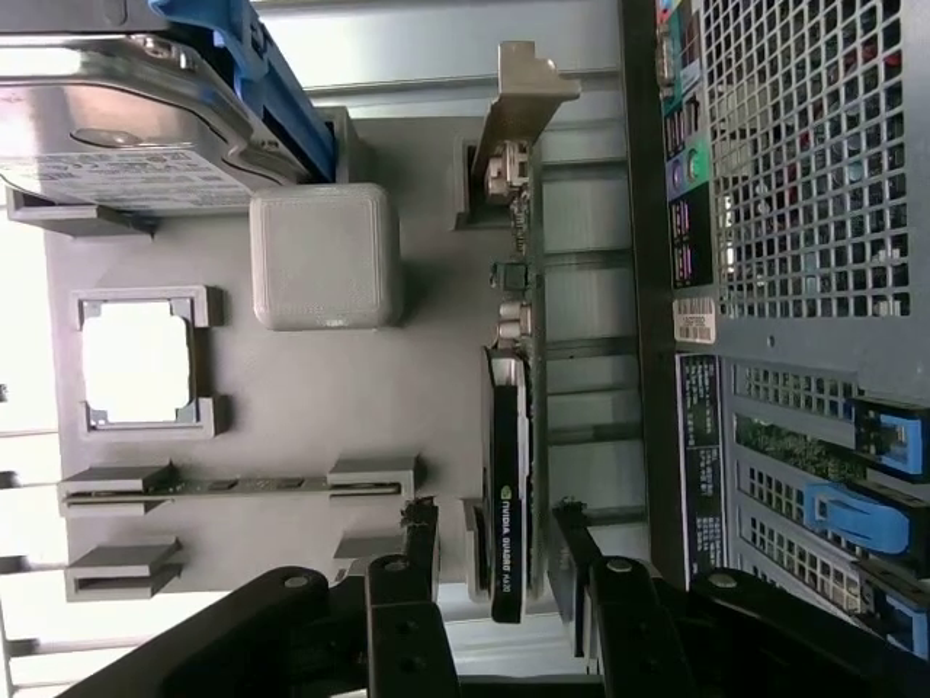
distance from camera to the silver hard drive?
It's about 0.131 meters away.
